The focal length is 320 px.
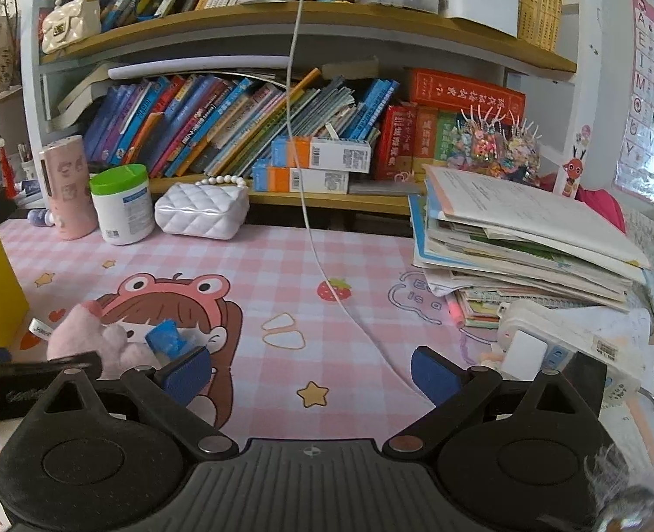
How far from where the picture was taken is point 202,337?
0.939 ft

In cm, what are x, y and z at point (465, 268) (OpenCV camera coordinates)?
(13.1, 0.2, 28.8)

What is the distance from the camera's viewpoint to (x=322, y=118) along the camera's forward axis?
47.4 centimetres

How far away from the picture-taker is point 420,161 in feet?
1.822

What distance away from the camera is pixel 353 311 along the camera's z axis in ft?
1.096

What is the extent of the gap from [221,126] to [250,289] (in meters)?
0.303

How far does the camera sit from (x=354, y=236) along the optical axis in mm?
465

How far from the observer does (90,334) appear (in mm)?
181

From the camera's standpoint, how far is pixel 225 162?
1.643ft

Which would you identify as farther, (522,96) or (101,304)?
(522,96)

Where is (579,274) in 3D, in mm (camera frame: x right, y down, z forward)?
(258, 7, 256)

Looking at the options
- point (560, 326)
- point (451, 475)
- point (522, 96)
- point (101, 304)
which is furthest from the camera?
point (522, 96)

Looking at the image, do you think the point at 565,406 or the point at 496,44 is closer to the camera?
the point at 565,406

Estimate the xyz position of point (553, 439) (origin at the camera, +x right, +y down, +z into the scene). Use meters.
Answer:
(0.049, 0.036, 0.049)

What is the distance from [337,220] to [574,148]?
0.412m

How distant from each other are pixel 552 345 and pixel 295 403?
0.769 feet

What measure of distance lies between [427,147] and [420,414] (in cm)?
46.4

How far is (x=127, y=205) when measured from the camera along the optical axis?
0.378m

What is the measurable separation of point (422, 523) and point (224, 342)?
0.274 metres

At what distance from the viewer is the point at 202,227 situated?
1.327 ft

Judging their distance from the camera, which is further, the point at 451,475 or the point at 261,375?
the point at 261,375

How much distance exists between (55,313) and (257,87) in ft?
1.453

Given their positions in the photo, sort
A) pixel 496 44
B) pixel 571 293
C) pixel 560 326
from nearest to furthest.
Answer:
pixel 560 326
pixel 571 293
pixel 496 44
